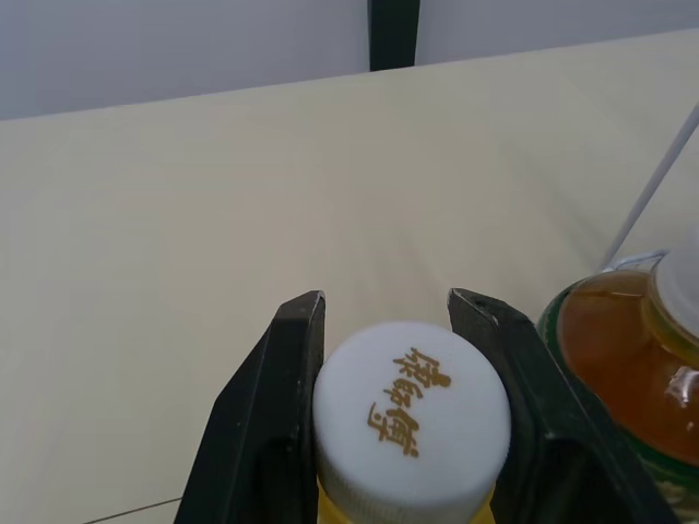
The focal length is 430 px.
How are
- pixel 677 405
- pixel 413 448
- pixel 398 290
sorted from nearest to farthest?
pixel 413 448 < pixel 677 405 < pixel 398 290

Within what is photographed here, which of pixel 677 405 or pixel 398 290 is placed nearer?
pixel 677 405

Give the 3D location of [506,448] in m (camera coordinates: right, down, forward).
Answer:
(0.022, 0.027, 0.063)

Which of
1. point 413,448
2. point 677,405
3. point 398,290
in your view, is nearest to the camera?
point 413,448

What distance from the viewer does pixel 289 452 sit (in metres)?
0.057

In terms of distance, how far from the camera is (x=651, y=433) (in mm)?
97

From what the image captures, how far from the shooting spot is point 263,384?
0.065 meters

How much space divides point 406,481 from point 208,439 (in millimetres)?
28

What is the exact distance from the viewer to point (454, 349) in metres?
0.073

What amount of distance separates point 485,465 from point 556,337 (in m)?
0.070

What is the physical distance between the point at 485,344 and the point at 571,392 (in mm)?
19

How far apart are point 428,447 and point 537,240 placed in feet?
0.890

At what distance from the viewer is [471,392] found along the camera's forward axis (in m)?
0.067

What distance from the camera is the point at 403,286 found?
279mm

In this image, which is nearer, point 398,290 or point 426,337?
point 426,337

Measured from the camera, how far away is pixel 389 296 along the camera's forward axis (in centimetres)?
27.2

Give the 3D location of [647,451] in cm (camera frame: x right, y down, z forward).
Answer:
(6.7, 4.3, 9.7)

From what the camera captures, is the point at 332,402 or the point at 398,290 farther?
the point at 398,290

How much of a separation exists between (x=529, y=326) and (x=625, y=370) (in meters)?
0.045

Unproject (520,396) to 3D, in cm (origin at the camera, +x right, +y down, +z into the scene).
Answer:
(2.5, 2.0, 6.4)

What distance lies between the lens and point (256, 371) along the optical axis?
68mm

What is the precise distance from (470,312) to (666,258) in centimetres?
5.3

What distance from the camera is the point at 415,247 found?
11.93 inches
